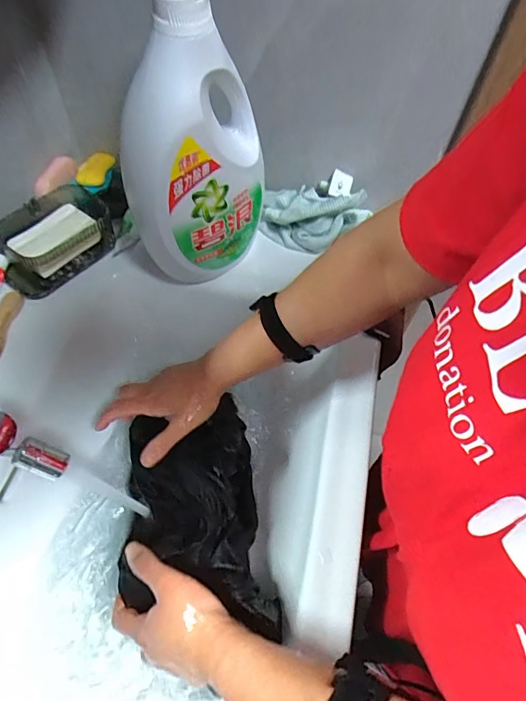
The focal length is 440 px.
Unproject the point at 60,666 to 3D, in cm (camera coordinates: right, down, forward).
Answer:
(-21.7, 33.9, 45.1)

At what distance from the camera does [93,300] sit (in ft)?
1.964

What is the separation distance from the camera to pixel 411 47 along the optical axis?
527 millimetres

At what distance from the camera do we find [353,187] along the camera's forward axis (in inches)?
25.35

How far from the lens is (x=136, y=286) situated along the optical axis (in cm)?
61.9

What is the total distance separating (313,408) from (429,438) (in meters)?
0.326

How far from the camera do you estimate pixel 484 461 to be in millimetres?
214

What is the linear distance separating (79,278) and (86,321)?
62 mm

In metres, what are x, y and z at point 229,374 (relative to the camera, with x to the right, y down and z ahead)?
(-0.035, 0.026, 0.461)

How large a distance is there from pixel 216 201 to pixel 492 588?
462 mm

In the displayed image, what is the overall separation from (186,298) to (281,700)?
48.1cm

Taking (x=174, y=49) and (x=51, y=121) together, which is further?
(x=51, y=121)

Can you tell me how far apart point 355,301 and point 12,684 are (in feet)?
1.707

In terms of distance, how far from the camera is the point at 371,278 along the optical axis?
37.6cm

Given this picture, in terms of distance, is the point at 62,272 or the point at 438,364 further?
the point at 62,272

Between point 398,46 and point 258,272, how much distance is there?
1.034ft

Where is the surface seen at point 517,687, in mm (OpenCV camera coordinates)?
(96, 127, 155)

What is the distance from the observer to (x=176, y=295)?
2.050 feet

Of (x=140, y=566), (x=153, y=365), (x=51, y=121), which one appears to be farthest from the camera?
(x=51, y=121)

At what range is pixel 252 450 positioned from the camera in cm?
59.4

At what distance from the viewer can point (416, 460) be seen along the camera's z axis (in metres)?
0.250

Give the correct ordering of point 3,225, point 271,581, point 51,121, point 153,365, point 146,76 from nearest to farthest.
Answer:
1. point 146,76
2. point 271,581
3. point 3,225
4. point 153,365
5. point 51,121
